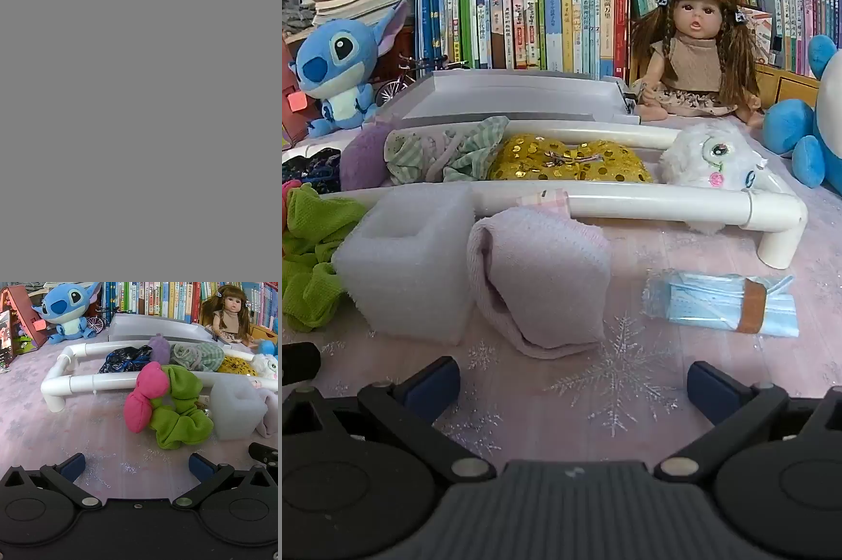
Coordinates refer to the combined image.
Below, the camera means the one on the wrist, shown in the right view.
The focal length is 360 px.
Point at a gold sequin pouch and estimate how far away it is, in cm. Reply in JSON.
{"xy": [571, 162], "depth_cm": 23.1}
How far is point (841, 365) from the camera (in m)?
0.151
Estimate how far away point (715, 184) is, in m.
0.214
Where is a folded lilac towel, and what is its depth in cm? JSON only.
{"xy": [542, 285], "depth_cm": 14.2}
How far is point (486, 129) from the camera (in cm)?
21.7
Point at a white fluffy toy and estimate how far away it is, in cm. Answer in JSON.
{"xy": [715, 157], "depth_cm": 21.8}
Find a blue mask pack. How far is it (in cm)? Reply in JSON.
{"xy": [720, 302], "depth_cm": 17.3}
